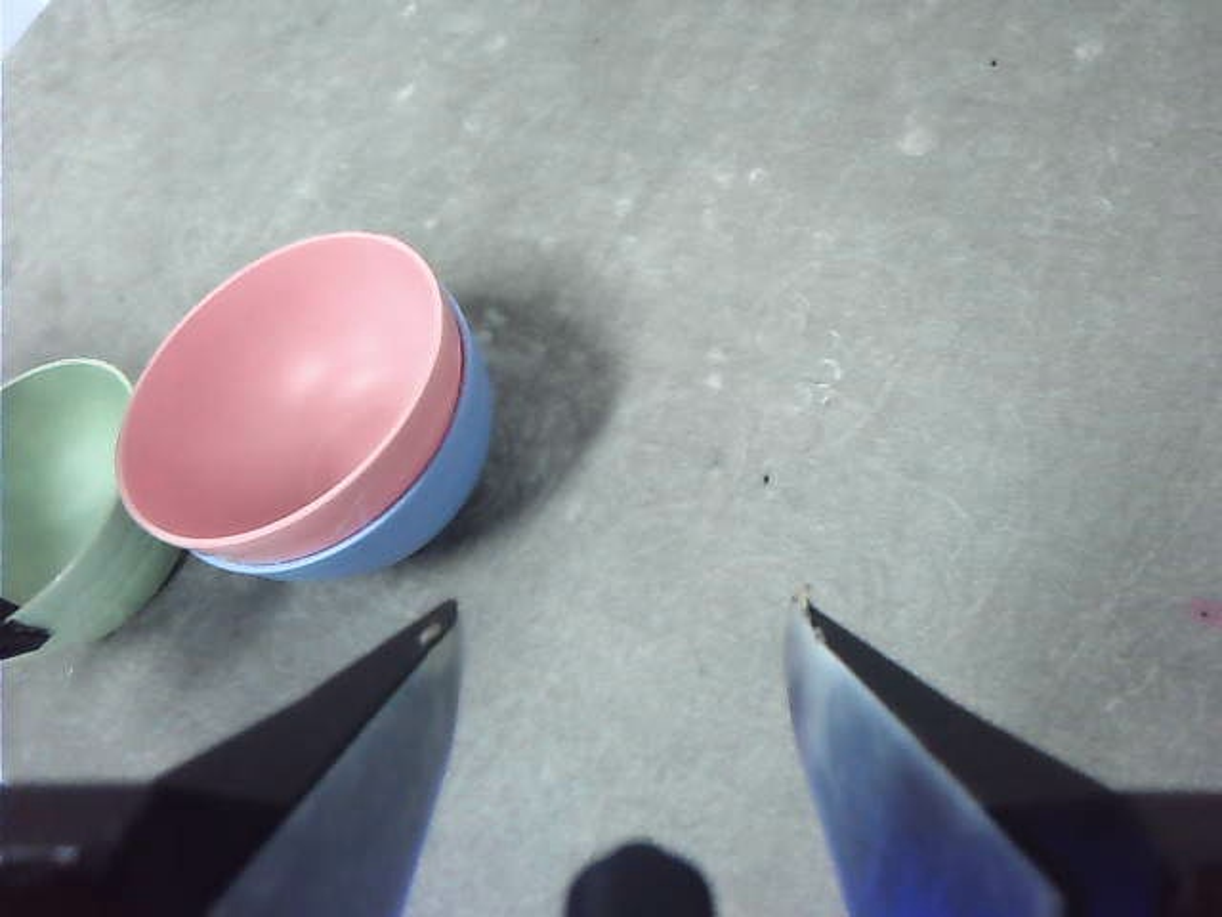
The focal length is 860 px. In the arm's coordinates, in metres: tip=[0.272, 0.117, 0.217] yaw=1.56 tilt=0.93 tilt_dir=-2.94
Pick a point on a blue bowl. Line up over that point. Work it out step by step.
Blue bowl: at (447, 478)
Spot straight below the gripper: (773, 817)
Gap right in the picture ≈ -0.107 m
Gap up in the picture ≈ 0.114 m
Picture right, in the arm's axes = (cos(yaw), sin(yaw)) = (cos(1.56), sin(1.56)) = (0.011, 1.000)
Picture up, in the arm's axes = (-sin(yaw), cos(yaw)) = (-1.000, 0.011)
Move = gap right × picture right + gap up × picture up = -0.107 × (0.011, 1.000) + 0.114 × (-1.000, 0.011) = (-0.115, -0.106) m
Target = tip + move = (0.272, 0.117) + (-0.115, -0.106) = (0.157, 0.011) m
Distance to move = √((-0.115)² + (-0.106)²) = 0.156 m
Lined up already (within 0.02 m)? 0.156 ≥ 0.02, so no
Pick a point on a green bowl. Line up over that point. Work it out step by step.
Green bowl: at (83, 568)
Spot straight below the gripper: (773, 817)
Gap right in the picture ≈ -0.257 m
Gap up in the picture ≈ 0.088 m
Picture right, in the arm's axes = (cos(yaw), sin(yaw)) = (cos(1.56), sin(1.56)) = (0.011, 1.000)
Picture up, in the arm's axes = (-sin(yaw), cos(yaw)) = (-1.000, 0.011)
Move = gap right × picture right + gap up × picture up = -0.257 × (0.011, 1.000) + 0.088 × (-1.000, 0.011) = (-0.091, -0.256) m
Target = tip + move = (0.272, 0.117) + (-0.091, -0.256) = (0.181, -0.139) m
Distance to move = √((-0.091)² + (-0.256)²) = 0.272 m
Lined up already (within 0.02 m)? 0.272 ≥ 0.02, so no
